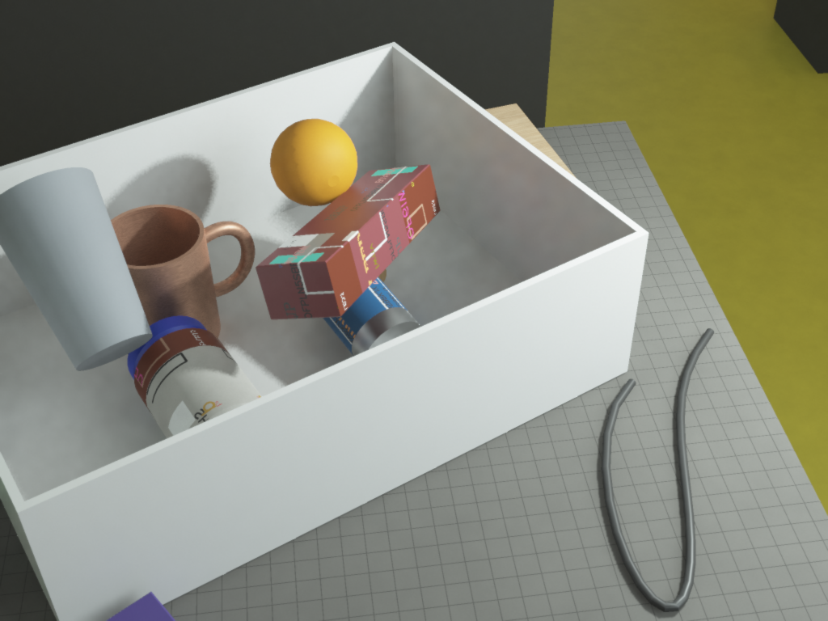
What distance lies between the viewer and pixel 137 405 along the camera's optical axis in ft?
2.480

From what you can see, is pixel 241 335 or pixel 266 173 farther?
pixel 266 173

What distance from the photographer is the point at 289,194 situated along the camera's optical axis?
2.556ft

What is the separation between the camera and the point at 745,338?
6.980 feet

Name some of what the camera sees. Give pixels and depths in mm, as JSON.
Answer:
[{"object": "box", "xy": [348, 244], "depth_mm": 689}]

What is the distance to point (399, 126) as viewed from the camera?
92.6 centimetres

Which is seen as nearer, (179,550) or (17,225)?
(179,550)

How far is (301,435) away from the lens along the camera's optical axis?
624mm

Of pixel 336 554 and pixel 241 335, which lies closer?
pixel 336 554

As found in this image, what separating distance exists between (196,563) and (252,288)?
0.264 metres

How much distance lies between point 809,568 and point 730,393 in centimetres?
14.4

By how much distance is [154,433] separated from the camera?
73.6 cm

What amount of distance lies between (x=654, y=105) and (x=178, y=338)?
2.243 metres

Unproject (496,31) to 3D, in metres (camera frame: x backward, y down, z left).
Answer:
(-1.317, -0.327, -0.096)

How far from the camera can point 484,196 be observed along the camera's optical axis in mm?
849

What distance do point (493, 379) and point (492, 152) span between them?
0.197m

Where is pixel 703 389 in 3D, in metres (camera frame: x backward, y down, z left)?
(-0.767, 0.054, -0.198)

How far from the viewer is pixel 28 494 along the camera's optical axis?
699 millimetres
